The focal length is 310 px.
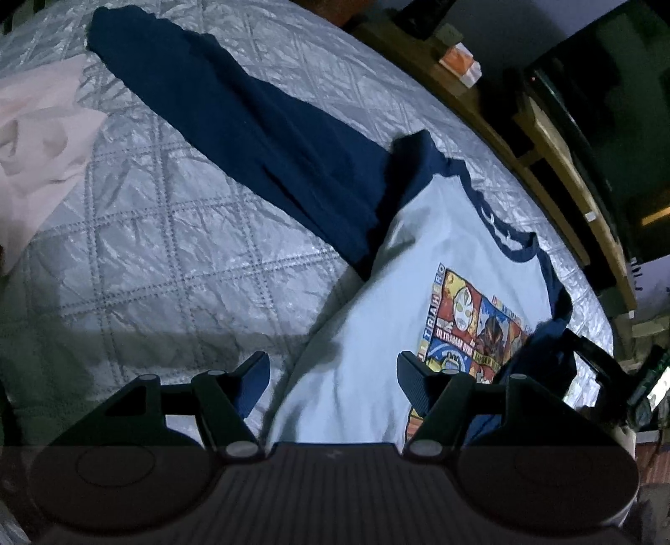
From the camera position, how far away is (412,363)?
0.124 m

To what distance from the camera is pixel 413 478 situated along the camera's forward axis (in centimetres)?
5.0

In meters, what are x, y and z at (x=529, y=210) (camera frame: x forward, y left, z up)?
(0.399, -0.298, 0.114)

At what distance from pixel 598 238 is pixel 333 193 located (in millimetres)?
1113

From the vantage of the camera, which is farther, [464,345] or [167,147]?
[464,345]

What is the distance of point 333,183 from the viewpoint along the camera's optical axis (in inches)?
9.27

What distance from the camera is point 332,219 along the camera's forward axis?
23.0 centimetres

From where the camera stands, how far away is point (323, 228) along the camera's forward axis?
22.5cm

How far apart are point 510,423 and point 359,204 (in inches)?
8.06

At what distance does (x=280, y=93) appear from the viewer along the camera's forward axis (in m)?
0.236

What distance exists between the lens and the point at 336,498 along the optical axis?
0.150 feet

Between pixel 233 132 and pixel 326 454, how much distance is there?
22.3cm

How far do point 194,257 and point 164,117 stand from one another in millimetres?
116

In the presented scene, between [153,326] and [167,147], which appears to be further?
[167,147]

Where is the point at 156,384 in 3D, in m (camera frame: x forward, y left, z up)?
(0.082, 0.054, -0.030)

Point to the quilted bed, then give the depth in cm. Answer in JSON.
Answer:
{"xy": [168, 252], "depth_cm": 16.8}

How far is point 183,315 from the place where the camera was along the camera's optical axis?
0.540 ft

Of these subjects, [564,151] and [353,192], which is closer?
[353,192]
